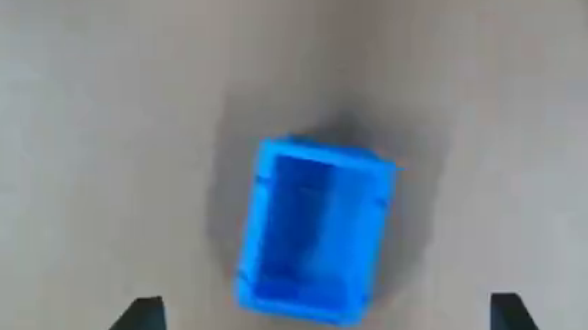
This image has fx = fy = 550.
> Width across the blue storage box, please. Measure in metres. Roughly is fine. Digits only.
0.11
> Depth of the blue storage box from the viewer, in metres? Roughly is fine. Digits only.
0.55
